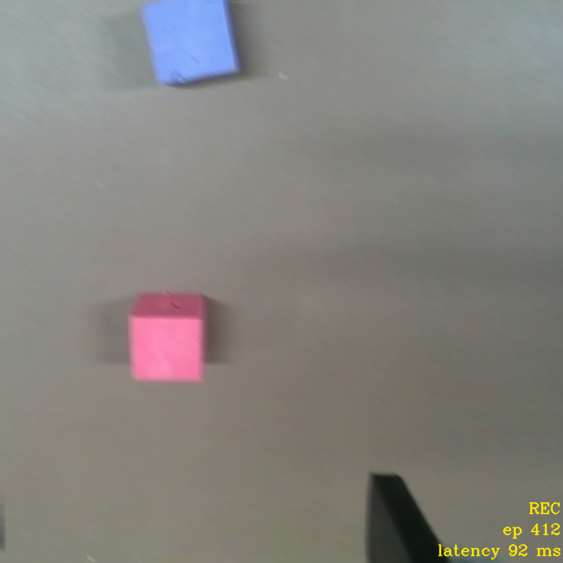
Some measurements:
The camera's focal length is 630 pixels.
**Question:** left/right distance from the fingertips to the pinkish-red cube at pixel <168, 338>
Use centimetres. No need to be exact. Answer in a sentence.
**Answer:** That's 4 centimetres to the left.

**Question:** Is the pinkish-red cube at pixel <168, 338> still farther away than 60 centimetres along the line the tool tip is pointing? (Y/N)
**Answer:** N

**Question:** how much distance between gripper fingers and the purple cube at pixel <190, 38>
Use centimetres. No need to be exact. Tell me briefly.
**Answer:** 38 centimetres from the fingertips.

